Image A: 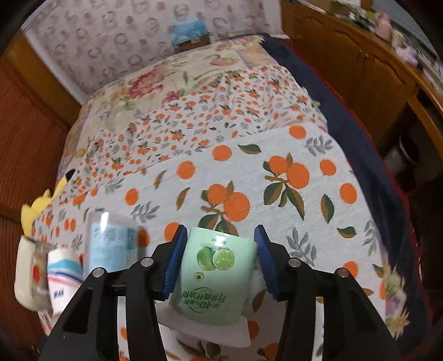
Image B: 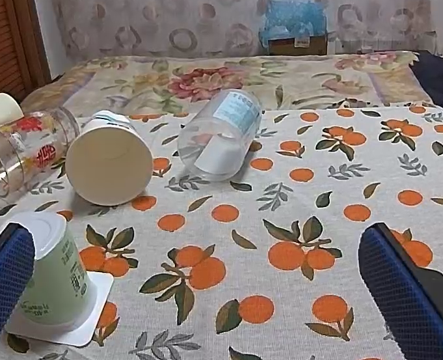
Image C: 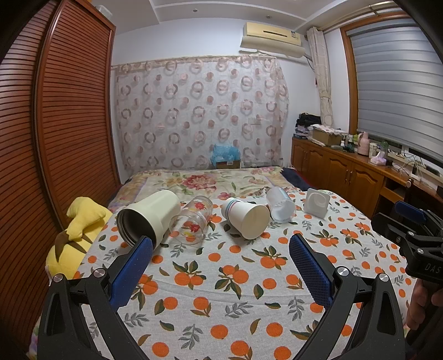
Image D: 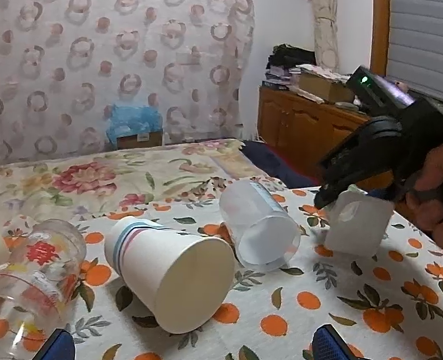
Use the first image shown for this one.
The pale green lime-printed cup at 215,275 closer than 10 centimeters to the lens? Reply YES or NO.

YES

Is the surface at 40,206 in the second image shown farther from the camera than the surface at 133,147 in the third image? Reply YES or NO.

NO

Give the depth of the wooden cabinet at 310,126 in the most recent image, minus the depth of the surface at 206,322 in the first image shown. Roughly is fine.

178 centimeters

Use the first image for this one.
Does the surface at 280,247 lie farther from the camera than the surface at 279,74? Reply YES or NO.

NO

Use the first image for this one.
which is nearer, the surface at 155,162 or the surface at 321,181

The surface at 321,181

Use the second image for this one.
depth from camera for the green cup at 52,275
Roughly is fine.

20 centimeters

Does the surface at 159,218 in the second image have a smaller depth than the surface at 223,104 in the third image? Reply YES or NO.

YES

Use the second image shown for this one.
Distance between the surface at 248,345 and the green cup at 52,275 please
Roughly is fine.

11 centimeters

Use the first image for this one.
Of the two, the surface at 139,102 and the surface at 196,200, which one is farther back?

The surface at 139,102

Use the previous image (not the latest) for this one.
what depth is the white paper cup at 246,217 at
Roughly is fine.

30 centimeters

